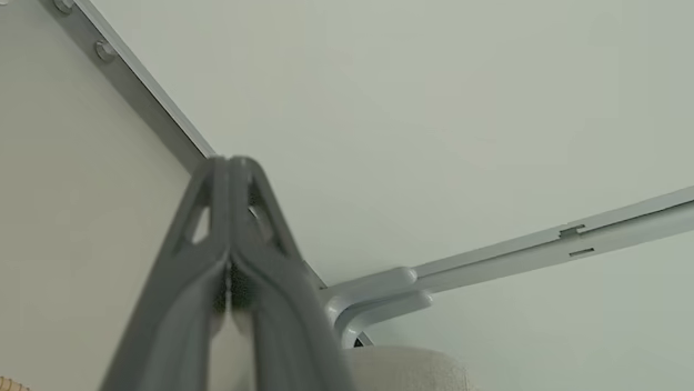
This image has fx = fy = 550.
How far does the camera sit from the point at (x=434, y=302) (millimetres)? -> roughly 1040 millimetres
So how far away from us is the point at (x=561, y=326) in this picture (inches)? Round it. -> roughly 42 inches
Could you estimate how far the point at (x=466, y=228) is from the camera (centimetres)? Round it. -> roughly 91 centimetres
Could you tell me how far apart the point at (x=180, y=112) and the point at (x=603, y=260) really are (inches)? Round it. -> roughly 27 inches
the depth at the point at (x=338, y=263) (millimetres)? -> roughly 981 millimetres
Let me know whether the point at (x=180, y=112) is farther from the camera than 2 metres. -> no
